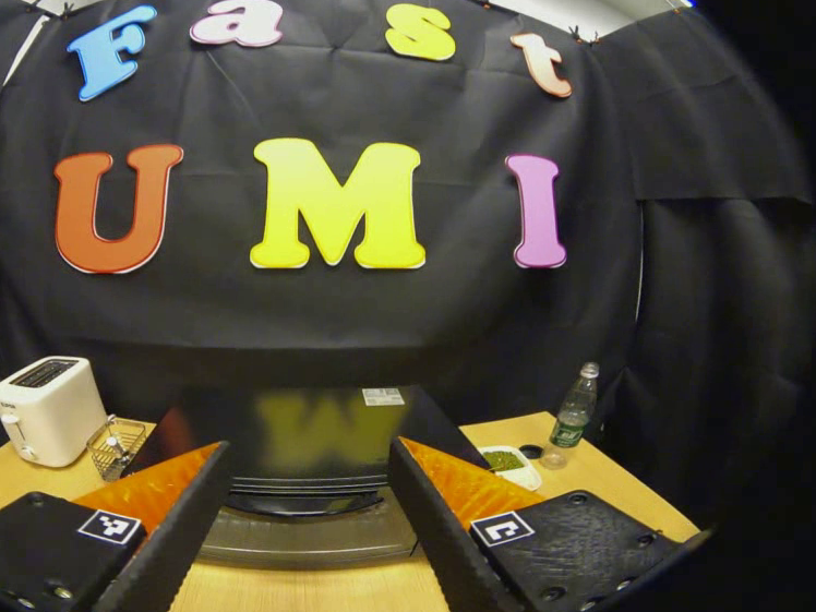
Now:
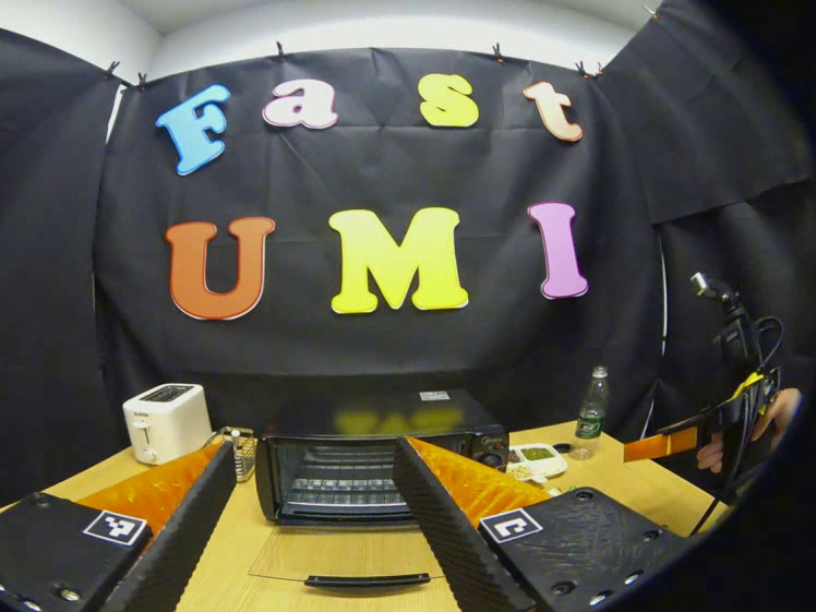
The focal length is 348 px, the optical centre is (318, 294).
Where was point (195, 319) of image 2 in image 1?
[82, 272]
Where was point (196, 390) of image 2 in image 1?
[81, 365]
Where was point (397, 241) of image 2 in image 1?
[340, 180]
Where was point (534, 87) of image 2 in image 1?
[522, 36]
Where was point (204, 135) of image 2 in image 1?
[117, 56]
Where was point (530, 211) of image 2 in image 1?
[508, 161]
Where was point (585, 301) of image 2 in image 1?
[559, 273]
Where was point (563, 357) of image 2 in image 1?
[527, 336]
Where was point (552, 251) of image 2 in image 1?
[530, 211]
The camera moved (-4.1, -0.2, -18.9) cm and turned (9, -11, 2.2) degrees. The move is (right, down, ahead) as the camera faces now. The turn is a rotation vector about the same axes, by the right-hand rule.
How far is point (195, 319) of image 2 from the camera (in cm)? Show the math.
Match in image 1: (82, 272)
Lens distortion: too large to triangulate
Depth by eye ≈ 86.7 cm
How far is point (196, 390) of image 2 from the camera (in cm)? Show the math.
Match in image 1: (81, 365)
Lens distortion: too large to triangulate
Depth by eye ≈ 73.4 cm
